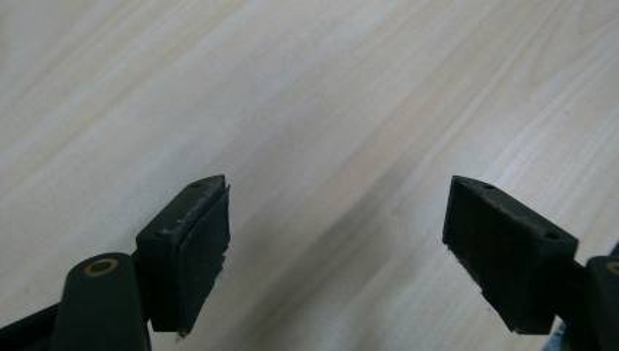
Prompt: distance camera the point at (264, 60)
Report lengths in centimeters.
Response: Approx. 13.8 centimeters.

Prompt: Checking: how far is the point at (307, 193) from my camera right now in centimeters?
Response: Approx. 12.8 centimeters.

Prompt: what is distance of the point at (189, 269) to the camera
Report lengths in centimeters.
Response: Approx. 6.9 centimeters.

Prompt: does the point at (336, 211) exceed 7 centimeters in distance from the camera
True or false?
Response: True.

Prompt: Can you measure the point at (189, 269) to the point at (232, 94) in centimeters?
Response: Approx. 8.5 centimeters.

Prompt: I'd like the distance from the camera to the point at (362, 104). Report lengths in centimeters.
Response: Approx. 13.7 centimeters.

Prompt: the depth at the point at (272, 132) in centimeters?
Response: Approx. 13.2 centimeters.

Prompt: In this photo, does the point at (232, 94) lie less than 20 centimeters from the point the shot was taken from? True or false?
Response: True.

